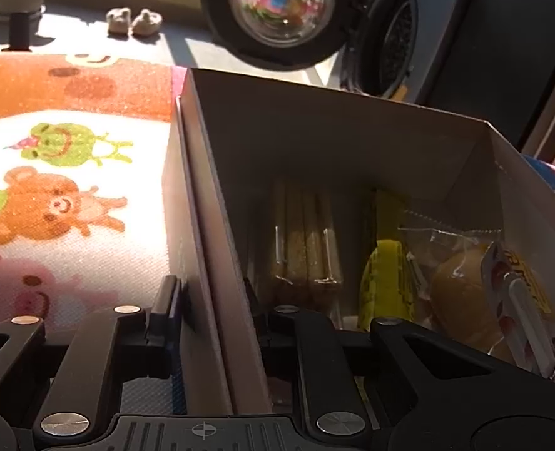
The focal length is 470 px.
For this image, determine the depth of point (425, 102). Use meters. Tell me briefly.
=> Point (425, 102) appears at a camera distance of 1.023 m.
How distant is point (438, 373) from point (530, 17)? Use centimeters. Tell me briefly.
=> A straight line from point (530, 17) to point (438, 373) would be 82.0 cm long.
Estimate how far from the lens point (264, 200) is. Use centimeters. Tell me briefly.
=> The distance from the camera to point (264, 200) is 24.0 cm.
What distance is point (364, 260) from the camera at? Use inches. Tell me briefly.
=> Point (364, 260) sits 9.3 in from the camera.
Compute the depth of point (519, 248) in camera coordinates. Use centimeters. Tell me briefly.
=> The range from the camera to point (519, 248) is 25.2 cm.
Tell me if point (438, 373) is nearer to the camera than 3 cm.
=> Nope.
